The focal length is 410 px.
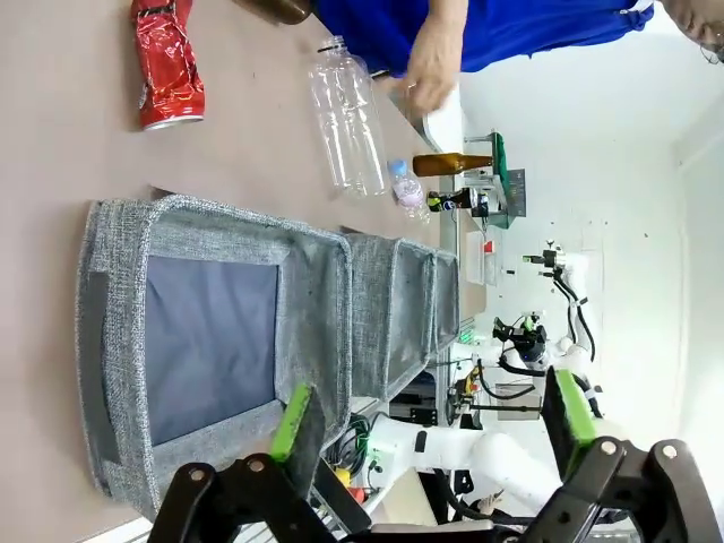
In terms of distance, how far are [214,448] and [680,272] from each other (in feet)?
12.46

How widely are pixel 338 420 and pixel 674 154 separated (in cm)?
403.1

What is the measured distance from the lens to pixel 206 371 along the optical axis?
1.163ft

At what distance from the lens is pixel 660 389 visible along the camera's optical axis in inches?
108.54

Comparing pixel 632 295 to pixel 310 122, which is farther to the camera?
pixel 632 295

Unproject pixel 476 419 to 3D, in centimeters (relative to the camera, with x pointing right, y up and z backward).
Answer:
(75.6, -93.5, -253.4)

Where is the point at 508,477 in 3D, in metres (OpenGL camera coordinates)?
(0.337, -0.462, -0.828)

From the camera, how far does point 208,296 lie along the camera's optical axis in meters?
0.36

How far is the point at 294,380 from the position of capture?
1.539 ft

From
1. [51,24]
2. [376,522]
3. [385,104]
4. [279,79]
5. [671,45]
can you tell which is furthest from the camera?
[671,45]

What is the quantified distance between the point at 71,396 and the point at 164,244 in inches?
5.55

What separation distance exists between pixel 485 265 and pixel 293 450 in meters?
2.63

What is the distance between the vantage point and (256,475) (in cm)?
9.2

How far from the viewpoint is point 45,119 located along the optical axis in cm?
20.3

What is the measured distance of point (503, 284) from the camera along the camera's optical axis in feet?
11.20

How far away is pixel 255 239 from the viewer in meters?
0.41

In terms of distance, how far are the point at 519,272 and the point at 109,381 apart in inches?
138.02

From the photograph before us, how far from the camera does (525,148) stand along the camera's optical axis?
3.51 m

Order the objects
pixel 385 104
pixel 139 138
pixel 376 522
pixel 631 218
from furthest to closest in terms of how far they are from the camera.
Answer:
pixel 631 218, pixel 376 522, pixel 385 104, pixel 139 138

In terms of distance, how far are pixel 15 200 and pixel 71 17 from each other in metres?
0.14

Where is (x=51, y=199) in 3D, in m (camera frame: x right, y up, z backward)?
(-0.208, 0.052, -0.216)

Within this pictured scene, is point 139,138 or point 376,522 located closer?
point 139,138

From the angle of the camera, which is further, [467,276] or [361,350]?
[467,276]
